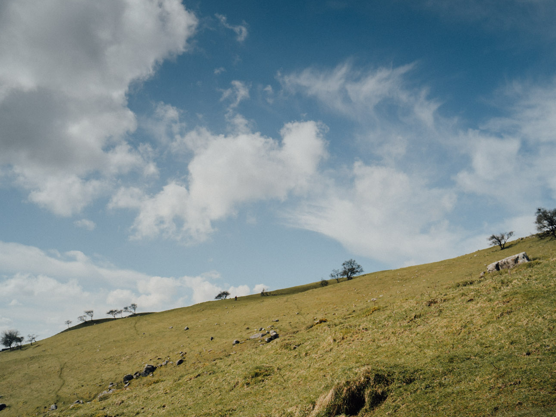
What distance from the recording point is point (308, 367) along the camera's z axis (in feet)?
108

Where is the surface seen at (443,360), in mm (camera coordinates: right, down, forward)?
(12217, 11233, 24875)

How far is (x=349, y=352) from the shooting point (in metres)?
32.9

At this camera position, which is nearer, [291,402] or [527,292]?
[291,402]

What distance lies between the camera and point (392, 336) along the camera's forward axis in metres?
33.7

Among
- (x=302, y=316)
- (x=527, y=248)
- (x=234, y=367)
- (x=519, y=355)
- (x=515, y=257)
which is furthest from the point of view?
(x=527, y=248)

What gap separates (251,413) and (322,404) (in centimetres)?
664

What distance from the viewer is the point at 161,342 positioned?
7151cm

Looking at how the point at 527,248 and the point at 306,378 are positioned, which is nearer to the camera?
the point at 306,378

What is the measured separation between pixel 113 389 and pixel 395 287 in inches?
2164

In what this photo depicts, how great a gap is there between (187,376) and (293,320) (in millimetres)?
22340

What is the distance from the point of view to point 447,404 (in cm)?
1986

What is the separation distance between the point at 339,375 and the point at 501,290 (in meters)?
21.5

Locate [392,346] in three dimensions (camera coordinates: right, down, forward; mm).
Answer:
(10560, 12819, 31051)

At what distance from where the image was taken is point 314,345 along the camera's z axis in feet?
126

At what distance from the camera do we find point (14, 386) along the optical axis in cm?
6370

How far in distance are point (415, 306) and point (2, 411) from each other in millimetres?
65575

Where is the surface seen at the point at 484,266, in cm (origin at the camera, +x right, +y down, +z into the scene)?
(4062, 1147, 6536)

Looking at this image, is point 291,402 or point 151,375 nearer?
point 291,402

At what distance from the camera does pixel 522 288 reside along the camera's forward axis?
33.7 metres

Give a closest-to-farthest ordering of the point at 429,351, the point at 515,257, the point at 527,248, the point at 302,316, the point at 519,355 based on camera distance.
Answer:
the point at 519,355 < the point at 429,351 < the point at 515,257 < the point at 302,316 < the point at 527,248

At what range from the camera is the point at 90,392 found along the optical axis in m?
52.2

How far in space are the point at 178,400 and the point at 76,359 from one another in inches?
2128
